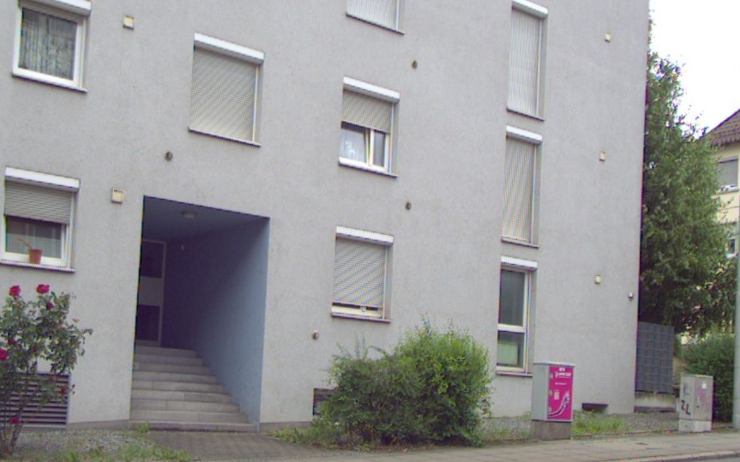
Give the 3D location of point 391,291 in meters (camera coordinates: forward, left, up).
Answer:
(16.80, -0.38, -1.15)

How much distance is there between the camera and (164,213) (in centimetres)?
1549

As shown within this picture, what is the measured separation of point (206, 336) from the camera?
52.7 ft

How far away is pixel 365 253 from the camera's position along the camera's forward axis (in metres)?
16.7

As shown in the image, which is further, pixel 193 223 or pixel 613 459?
pixel 193 223

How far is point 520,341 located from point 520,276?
1383 millimetres

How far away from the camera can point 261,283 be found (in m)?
14.9

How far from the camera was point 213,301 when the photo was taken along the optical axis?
1608cm

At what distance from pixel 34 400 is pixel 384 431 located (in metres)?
5.49

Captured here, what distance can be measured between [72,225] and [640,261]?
52.1ft

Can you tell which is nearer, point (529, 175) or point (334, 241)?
point (334, 241)

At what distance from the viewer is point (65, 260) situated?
41.4 feet

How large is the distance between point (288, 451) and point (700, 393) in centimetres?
1006

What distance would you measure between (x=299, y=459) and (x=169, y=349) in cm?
607

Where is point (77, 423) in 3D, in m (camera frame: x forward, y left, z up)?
(12.09, 4.41, -2.78)

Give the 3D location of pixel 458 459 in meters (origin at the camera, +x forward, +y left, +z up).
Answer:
(11.73, -1.19, -3.01)

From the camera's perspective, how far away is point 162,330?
692 inches

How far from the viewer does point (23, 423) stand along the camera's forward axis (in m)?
11.8

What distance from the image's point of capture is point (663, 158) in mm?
23541

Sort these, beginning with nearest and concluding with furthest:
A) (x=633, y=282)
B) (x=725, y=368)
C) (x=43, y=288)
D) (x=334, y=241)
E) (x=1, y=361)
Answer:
1. (x=1, y=361)
2. (x=43, y=288)
3. (x=334, y=241)
4. (x=725, y=368)
5. (x=633, y=282)

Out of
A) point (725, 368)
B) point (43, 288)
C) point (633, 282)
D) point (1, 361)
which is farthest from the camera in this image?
point (633, 282)

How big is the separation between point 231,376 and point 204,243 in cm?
283

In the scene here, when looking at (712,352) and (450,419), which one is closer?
(450,419)
